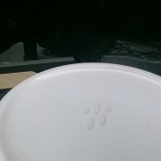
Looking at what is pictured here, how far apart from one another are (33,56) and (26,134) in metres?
1.750

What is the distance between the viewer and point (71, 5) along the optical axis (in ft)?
5.697

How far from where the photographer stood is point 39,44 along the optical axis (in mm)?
1953

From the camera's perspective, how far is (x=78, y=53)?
1.918m

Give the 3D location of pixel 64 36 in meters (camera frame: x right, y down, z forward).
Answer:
(-0.145, -0.390, 1.880)

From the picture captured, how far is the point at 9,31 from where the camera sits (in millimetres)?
1665

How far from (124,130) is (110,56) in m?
2.255

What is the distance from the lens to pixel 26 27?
1620 millimetres

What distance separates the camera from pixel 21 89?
0.282ft

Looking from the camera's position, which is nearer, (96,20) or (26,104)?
(26,104)

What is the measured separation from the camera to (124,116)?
0.075 m

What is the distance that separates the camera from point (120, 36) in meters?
2.529

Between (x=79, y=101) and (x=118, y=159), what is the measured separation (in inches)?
1.10

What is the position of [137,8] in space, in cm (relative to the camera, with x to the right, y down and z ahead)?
(61.8, -79.0, 234.5)

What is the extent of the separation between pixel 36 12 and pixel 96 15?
0.505 metres

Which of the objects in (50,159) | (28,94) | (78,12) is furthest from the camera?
(78,12)

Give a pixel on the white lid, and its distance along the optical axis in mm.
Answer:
[104,131], 70 mm

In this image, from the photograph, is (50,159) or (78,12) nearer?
(50,159)
